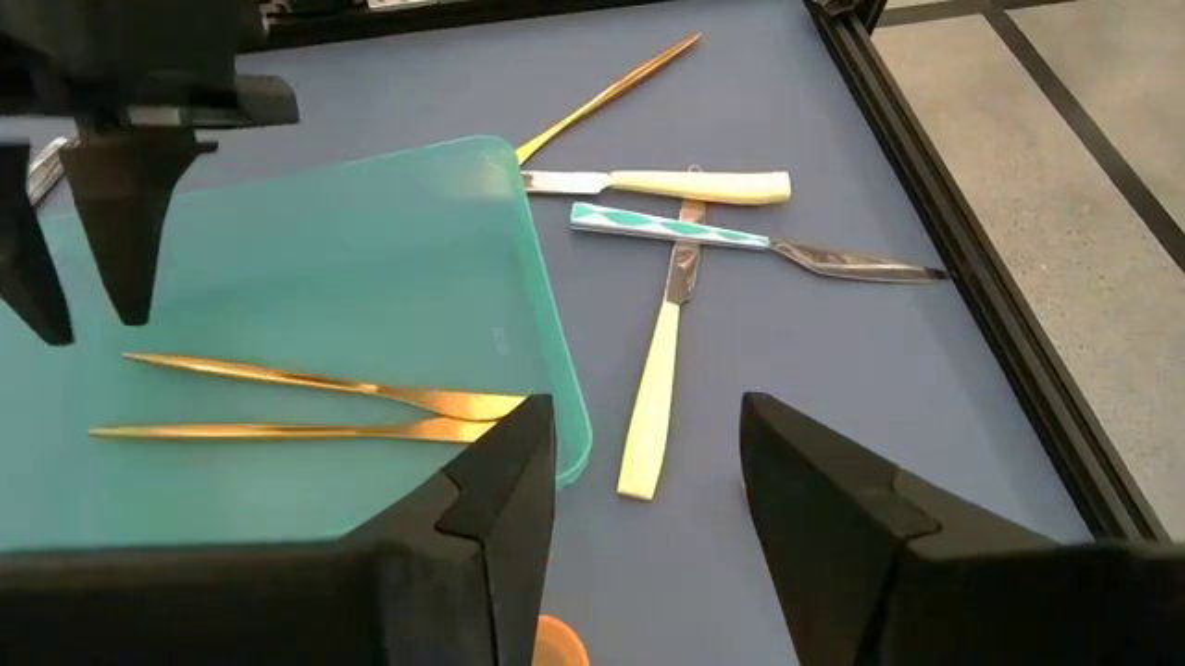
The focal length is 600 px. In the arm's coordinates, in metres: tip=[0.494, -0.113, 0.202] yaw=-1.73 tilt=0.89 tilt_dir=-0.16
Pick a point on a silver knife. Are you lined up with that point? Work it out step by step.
Silver knife: at (723, 187)
Where the gripper would land if lowered vertically: (621, 584)
Error right in the picture ≈ 0.068 m
Error up in the picture ≈ 0.227 m
Picture right, in the arm's axes = (cos(yaw), sin(yaw)) = (cos(-1.73), sin(-1.73)) = (-0.159, -0.987)
Picture up, in the arm's axes = (-sin(yaw), cos(yaw)) = (0.987, -0.159)
Move = error right * picture right + error up * picture up = 0.068 * (-0.159, -0.987) + 0.227 * (0.987, -0.159) = (0.213, -0.103) m
Target = tip + move = (0.494, -0.113) + (0.213, -0.103) = (0.707, -0.216) m
Distance to move = sqrt(0.213^2 + (-0.103)^2) = 0.237 m
Lined up (within 0.02 m)? 0.237 >= 0.02, so no
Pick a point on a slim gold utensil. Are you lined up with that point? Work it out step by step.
Slim gold utensil: at (652, 65)
Where the gripper would land if lowered vertically: (621, 584)
Error right in the picture ≈ 0.029 m
Error up in the picture ≈ 0.348 m
Picture right, in the arm's axes = (cos(yaw), sin(yaw)) = (cos(-1.73), sin(-1.73)) = (-0.159, -0.987)
Picture up, in the arm's axes = (-sin(yaw), cos(yaw)) = (0.987, -0.159)
Move = error right * picture right + error up * picture up = 0.029 * (-0.159, -0.987) + 0.348 * (0.987, -0.159) = (0.339, -0.084) m
Target = tip + move = (0.494, -0.113) + (0.339, -0.084) = (0.833, -0.197) m
Distance to move = sqrt(0.339^2 + (-0.084)^2) = 0.349 m
Lined up (within 0.02 m)? 0.349 >= 0.02, so no
